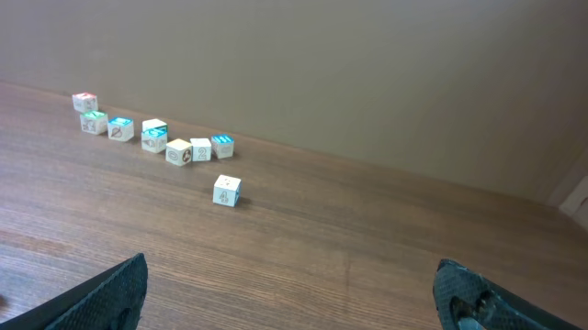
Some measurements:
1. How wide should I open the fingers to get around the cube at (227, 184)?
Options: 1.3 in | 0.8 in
1.3 in
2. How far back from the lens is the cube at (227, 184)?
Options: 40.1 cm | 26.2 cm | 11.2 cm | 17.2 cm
40.1 cm
